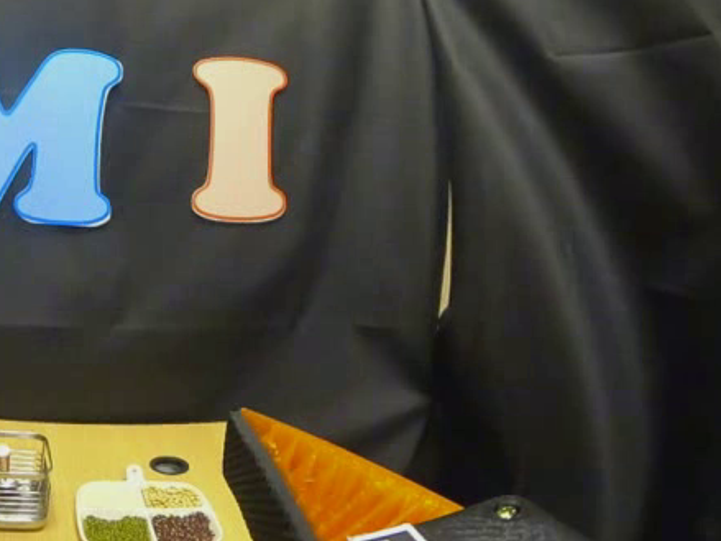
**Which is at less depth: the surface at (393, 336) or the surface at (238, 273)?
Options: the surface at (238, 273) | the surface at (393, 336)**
the surface at (238, 273)

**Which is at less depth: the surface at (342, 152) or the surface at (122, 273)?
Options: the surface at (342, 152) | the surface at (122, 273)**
the surface at (122, 273)

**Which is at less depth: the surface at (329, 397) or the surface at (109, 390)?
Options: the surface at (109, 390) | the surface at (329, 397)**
the surface at (109, 390)

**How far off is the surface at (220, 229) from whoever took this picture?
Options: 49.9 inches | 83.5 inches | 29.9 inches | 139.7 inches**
29.9 inches

